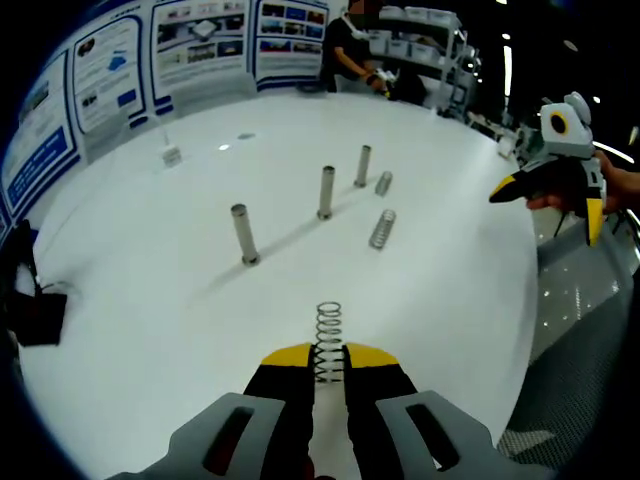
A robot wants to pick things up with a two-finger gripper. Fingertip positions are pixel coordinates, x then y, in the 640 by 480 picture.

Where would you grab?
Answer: [[232, 258], [255, 221]]

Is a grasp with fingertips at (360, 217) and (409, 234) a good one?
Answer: Yes

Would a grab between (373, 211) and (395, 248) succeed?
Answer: No

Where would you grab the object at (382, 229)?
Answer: [[366, 223], [399, 237]]

